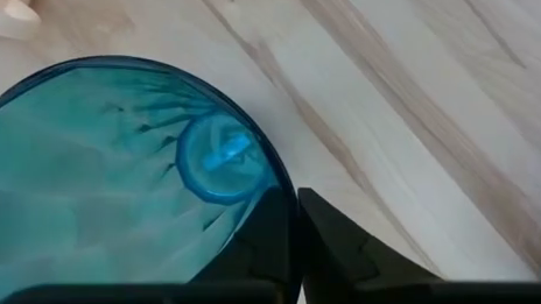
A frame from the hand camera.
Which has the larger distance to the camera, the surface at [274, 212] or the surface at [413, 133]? the surface at [413, 133]
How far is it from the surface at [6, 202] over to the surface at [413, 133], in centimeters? 21.3 centimeters
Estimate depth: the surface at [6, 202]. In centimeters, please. 12.4 centimeters
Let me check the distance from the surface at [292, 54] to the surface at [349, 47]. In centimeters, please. 3.6 centimeters
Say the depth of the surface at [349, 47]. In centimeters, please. 23.8 centimeters
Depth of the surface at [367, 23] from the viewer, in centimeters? 23.4 centimeters
